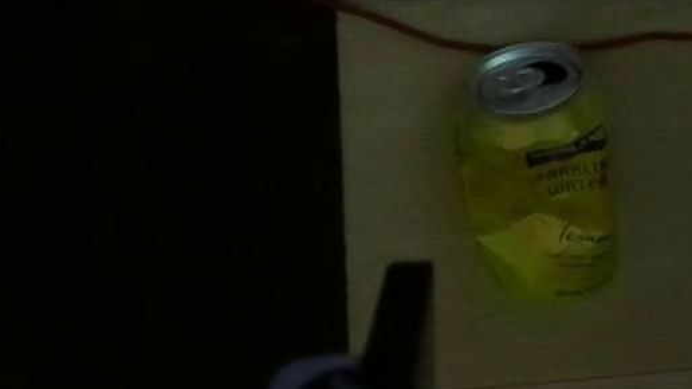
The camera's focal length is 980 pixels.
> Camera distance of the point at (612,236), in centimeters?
roughly 45.5 centimeters
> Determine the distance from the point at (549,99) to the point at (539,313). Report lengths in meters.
roughly 0.185 meters
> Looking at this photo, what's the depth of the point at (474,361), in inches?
roughly 23.1 inches
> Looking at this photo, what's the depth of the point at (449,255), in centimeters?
roughly 53.0 centimeters
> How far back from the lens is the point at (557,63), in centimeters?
roughly 43.1 centimeters
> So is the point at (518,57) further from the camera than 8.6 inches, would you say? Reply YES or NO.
YES
